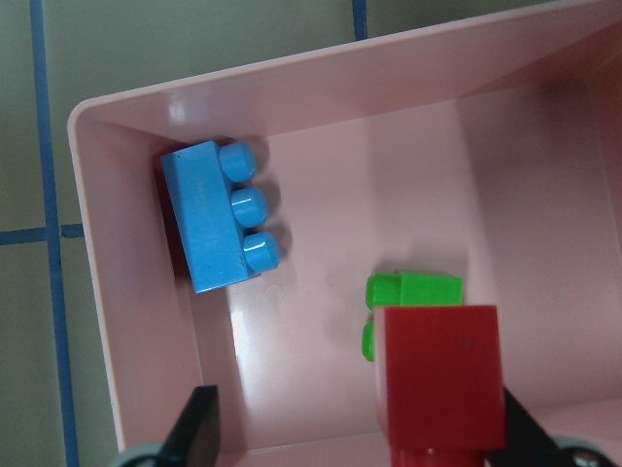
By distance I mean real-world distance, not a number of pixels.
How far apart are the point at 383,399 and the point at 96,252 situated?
0.168 metres

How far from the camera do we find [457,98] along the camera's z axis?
1.032ft

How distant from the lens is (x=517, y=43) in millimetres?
240

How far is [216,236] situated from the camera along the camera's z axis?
0.296 metres

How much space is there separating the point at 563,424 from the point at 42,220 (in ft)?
1.287

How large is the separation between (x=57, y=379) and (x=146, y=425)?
0.455 feet

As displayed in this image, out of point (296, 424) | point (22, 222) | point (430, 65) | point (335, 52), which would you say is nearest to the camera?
point (335, 52)

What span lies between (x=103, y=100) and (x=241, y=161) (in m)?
0.094

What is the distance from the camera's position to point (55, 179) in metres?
0.344

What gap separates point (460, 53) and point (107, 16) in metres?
0.264

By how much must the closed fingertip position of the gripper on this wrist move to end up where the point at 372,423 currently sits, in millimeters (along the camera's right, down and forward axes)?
(30, 76, 157)

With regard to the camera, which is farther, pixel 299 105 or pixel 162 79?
pixel 162 79

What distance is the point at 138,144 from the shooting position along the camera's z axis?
287 mm

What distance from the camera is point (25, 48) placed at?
34.8 centimetres

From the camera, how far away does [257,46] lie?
0.331 metres

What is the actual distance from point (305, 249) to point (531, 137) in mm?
174

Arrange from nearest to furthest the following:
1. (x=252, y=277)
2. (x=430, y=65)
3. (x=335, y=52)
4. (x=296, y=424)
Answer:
(x=335, y=52), (x=430, y=65), (x=252, y=277), (x=296, y=424)

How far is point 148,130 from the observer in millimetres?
277

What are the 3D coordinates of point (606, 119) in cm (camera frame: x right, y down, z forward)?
(19.4, -7.5, 29.7)

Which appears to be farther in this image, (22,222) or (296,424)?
(22,222)

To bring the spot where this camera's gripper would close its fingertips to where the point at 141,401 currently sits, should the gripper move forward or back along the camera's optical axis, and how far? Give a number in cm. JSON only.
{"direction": "forward", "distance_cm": 8.7}

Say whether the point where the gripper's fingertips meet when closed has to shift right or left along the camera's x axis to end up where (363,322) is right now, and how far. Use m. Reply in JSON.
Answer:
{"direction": "right", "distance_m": 0.024}

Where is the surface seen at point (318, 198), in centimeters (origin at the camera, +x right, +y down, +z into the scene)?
(0.4, -2.5, 32.4)

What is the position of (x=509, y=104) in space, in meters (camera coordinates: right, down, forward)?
(0.136, -0.089, 0.312)

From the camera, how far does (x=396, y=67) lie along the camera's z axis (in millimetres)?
247

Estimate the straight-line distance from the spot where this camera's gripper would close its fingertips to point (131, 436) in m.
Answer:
0.137
